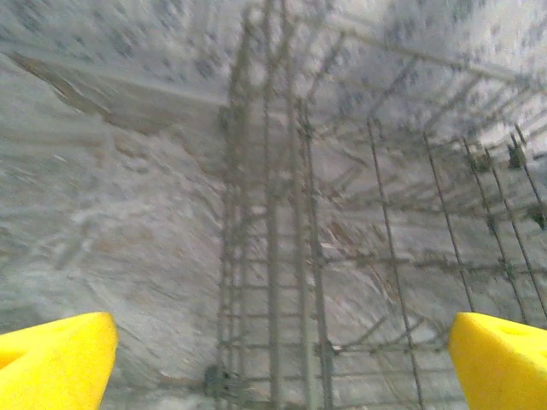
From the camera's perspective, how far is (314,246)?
443mm

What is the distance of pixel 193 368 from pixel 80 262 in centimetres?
16.0

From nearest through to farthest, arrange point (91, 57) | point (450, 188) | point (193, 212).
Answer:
point (193, 212)
point (91, 57)
point (450, 188)

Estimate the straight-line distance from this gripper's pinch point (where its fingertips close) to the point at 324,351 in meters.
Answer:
0.322

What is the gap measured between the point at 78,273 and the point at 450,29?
1.759 ft

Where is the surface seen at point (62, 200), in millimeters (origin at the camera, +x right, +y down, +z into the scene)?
(-238, -6, 369)

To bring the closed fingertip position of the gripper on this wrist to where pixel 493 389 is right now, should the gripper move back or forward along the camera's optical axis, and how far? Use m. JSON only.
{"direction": "back", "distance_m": 0.018}

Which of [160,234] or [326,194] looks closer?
[160,234]

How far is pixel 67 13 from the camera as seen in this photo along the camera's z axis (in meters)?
0.422

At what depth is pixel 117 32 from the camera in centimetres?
44.3

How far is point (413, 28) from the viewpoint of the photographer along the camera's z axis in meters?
0.436

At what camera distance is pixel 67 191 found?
0.374 m

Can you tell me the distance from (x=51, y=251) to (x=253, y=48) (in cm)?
35.4

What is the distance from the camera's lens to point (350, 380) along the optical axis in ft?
1.244

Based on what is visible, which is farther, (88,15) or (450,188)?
(450,188)

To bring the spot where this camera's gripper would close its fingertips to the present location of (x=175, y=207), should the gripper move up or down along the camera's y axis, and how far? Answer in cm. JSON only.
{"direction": "up", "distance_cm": 3.2}

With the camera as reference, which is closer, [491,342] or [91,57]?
[491,342]

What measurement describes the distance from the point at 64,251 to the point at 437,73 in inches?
21.41

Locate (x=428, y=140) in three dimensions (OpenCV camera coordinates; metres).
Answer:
(0.282, -0.121, 0.622)

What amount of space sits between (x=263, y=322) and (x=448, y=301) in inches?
10.79

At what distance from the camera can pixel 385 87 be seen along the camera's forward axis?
0.522 meters

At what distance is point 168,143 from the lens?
445mm

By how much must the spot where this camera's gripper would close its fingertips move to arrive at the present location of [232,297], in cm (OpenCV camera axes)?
(-5.2, 6.8, 28.0)

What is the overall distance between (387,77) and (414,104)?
80mm

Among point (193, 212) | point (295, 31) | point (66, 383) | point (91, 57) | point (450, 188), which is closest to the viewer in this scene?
point (66, 383)

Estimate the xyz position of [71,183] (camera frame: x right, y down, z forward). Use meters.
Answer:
(-0.236, -0.026, 0.380)

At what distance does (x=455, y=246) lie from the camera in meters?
0.513
